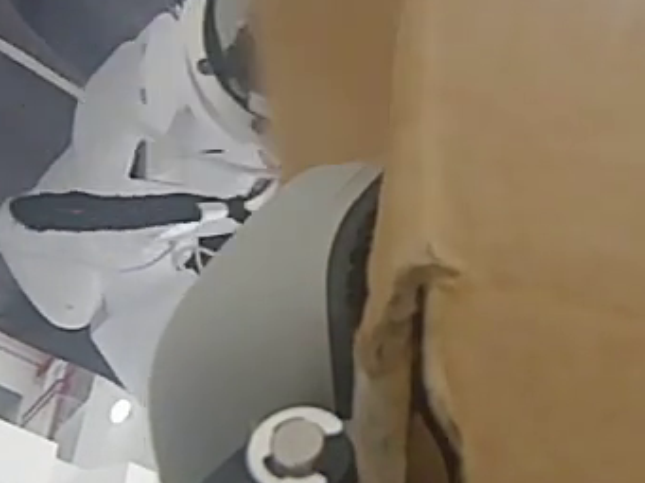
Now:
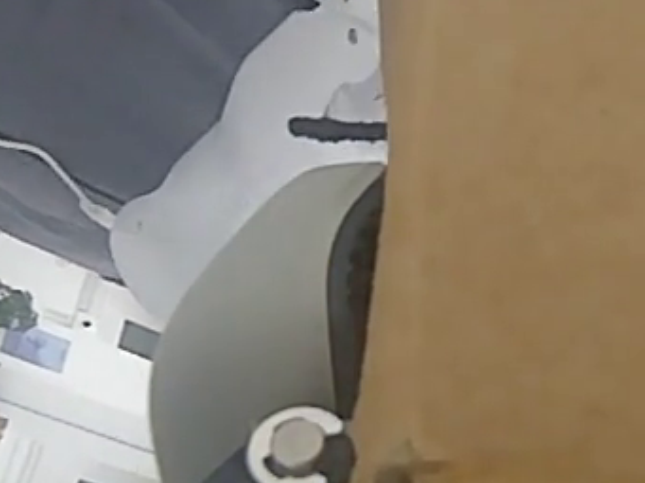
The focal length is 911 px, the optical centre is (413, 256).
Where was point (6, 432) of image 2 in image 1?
out of view
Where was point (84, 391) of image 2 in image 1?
out of view
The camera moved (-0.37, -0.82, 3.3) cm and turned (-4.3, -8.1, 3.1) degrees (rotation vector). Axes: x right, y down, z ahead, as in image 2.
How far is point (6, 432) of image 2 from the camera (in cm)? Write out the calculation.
Same point in image 1: out of view, so can't triangulate
Depth ~ 466.3 cm
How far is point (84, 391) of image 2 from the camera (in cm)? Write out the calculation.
Same point in image 1: out of view, so can't triangulate
Depth ~ 486.9 cm
